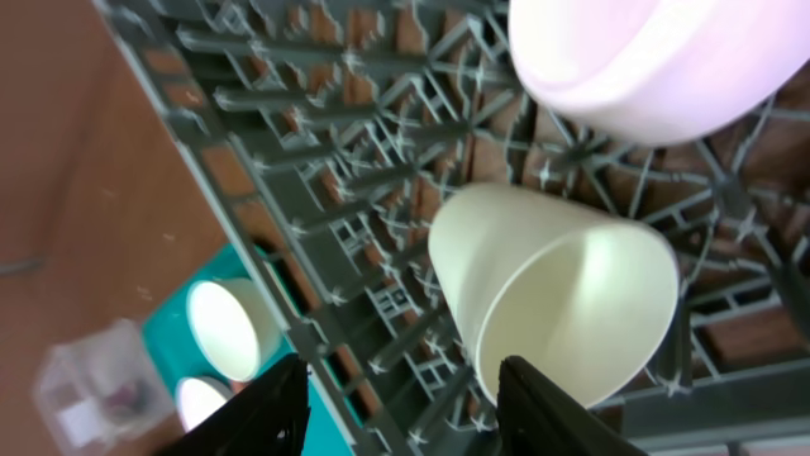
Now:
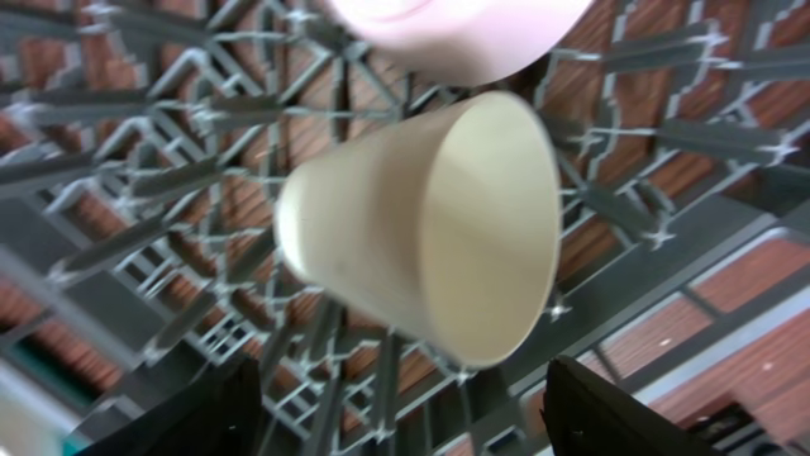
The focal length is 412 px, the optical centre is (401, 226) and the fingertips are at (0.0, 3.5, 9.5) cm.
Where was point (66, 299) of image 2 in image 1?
[299, 245]
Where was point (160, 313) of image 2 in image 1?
[353, 269]
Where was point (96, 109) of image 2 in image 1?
[345, 119]
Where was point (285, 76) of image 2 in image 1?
[481, 103]
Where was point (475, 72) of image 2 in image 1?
[630, 137]
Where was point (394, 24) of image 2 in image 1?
[556, 93]
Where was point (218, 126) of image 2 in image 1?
[412, 147]
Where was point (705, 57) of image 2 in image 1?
out of view
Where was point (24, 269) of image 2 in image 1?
[281, 214]
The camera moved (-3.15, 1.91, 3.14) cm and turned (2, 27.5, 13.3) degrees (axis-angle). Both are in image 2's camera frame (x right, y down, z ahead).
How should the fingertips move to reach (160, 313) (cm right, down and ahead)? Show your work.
Same point in image 1: (353, 269)
Lens distortion: small, but there's too little parallax to triangulate reliably
Depth by eye ≈ 27.0 cm
Right of the camera ≈ -16.0 cm
Down from the camera ≈ 5.8 cm
Offset = (right, down, depth) - fingertips = (-16.0, 5.8, 27.0) - (0.0, 3.5, 9.5) = (-16.0, 2.3, 17.5) cm
Between the fingers? no
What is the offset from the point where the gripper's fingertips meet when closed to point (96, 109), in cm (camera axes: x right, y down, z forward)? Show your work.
Same point in image 1: (345, 119)
Lens distortion: small
Without the rotation = (345, 119) rotated by (-2, -27.5, -13.3) degrees = (84, 158)
Parallax in y = 158 - 109 = 49 px
Pixels from centre = 158 - 226 = -68 px
Depth = (focal length × move down - pixels from centre × move ahead) / parallax = (412 × 1.91 - (-68) × 3.14) / 49 = (786.92 - (-213.52)) / 49 = 1000.44 / 49 = 20.4 cm
Right of the camera ≈ -15.3 cm
Down from the camera ≈ -5.9 cm
Offset = (right, down, depth) - fingertips = (-15.3, -5.9, 20.4) - (0.0, 3.5, 9.5) = (-15.3, -9.4, 10.9) cm
Between the fingers? no
